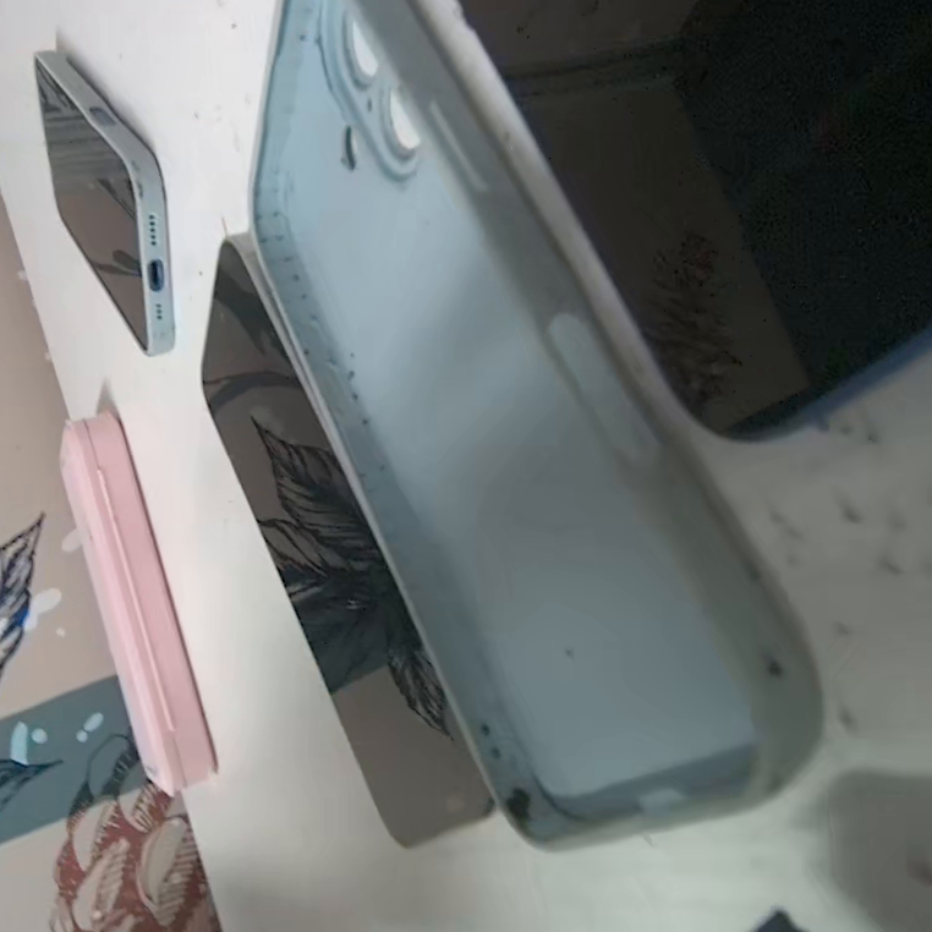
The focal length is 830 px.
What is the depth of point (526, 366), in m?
0.136
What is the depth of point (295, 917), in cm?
37.8
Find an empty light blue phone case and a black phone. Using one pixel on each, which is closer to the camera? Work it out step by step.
Empty light blue phone case: pixel (506, 451), depth ≈ 14.6 cm
Black phone: pixel (329, 566), depth ≈ 21.4 cm
Comparison: 14.6 < 21.4
Closer to the camera: empty light blue phone case
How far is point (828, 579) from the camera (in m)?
0.097
